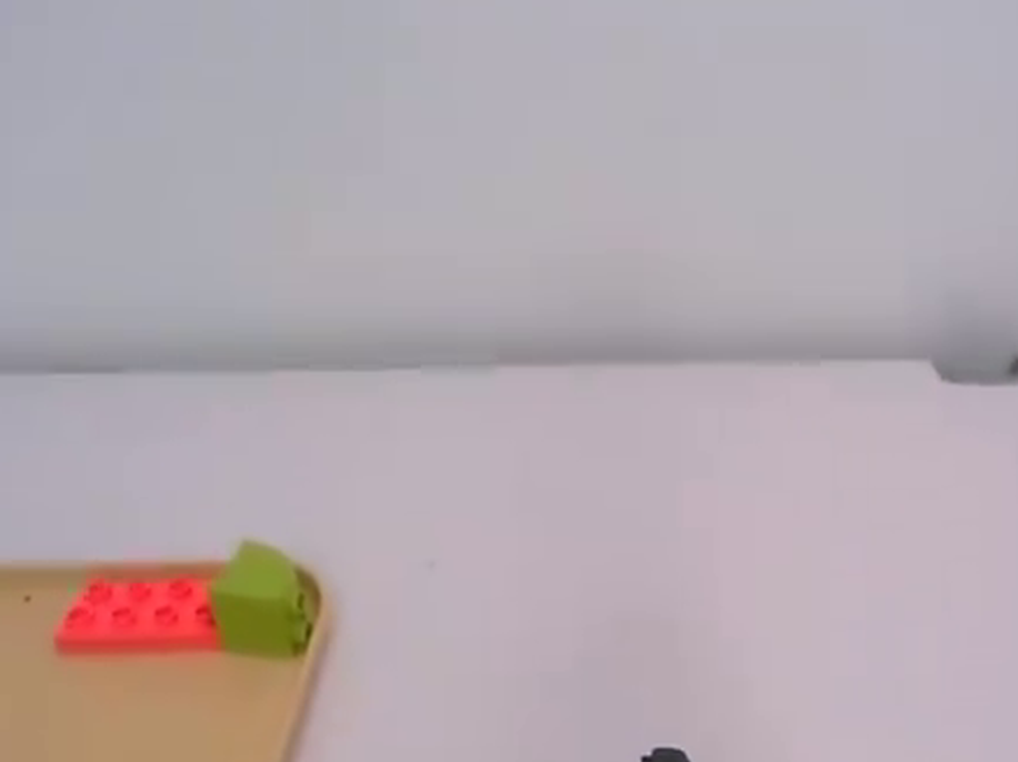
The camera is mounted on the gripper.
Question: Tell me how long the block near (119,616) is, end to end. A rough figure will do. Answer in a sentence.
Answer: The real-world length of the block near (119,616) comes to approximately 6 cm.

